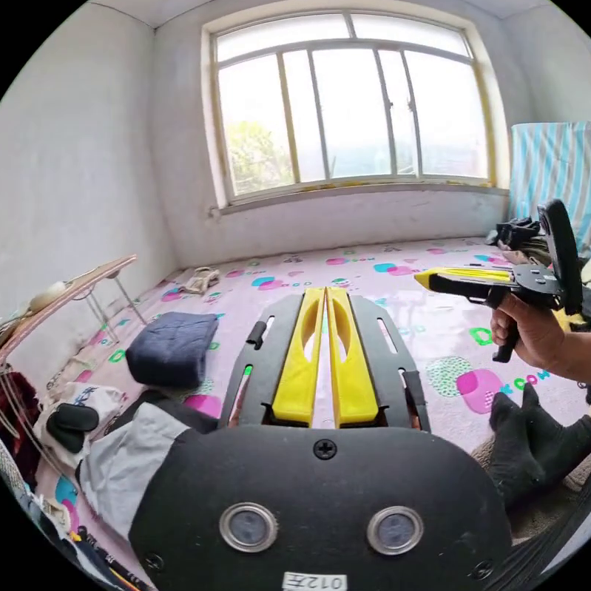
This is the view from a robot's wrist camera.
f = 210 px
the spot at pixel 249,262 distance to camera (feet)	6
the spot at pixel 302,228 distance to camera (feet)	6
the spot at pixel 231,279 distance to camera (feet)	5
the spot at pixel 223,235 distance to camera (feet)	6
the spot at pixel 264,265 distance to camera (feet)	6
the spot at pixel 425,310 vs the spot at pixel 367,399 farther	spot at pixel 425,310
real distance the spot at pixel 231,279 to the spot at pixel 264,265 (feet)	1
